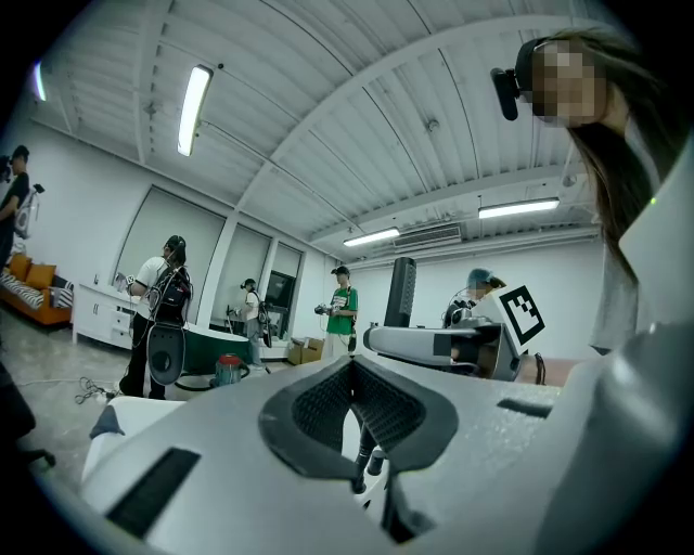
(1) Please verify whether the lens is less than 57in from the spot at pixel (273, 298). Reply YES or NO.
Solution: NO
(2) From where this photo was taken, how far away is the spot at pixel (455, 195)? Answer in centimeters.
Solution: I'd estimate 181.4cm.
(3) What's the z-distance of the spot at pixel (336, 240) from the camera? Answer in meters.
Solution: About 3.827m.
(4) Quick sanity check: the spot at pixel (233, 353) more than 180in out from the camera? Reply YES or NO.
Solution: NO
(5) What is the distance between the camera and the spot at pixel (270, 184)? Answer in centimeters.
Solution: It's 224.8cm away.
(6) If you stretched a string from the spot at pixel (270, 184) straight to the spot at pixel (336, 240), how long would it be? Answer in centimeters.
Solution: ~193.3cm
